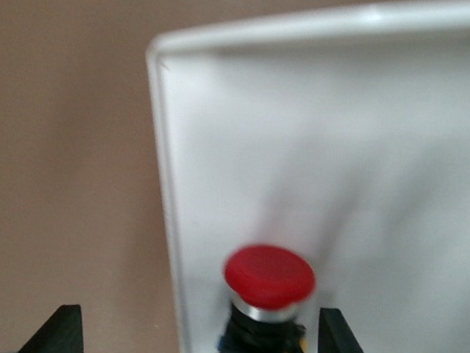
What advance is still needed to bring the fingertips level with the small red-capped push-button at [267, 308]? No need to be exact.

About 12 millimetres.

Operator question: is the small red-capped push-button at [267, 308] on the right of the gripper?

Yes.

